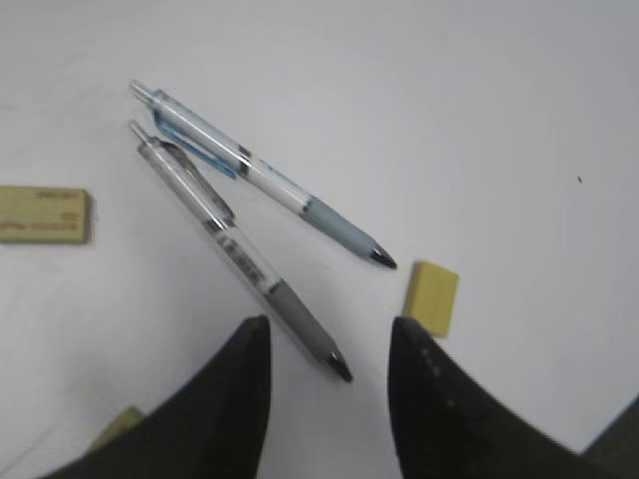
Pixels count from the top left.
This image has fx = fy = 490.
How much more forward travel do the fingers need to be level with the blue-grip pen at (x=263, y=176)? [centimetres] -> 12.2 cm
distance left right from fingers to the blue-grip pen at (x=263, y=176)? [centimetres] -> 3.0 cm to the left
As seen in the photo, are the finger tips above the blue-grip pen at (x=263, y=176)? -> no
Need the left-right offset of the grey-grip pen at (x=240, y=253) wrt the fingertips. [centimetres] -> 3.9 cm to the left
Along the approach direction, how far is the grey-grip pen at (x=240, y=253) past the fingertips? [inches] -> 4.0 in
